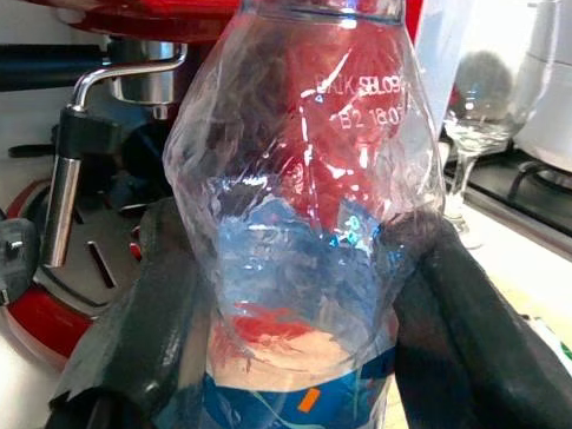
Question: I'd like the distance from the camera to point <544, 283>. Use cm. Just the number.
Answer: 37.2

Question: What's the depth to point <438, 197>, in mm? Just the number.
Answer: 83

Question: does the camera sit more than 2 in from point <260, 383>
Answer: Yes.

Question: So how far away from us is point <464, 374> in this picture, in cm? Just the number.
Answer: 6.4

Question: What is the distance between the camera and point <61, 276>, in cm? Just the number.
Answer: 26.2

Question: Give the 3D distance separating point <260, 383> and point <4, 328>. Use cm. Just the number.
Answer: 26.0

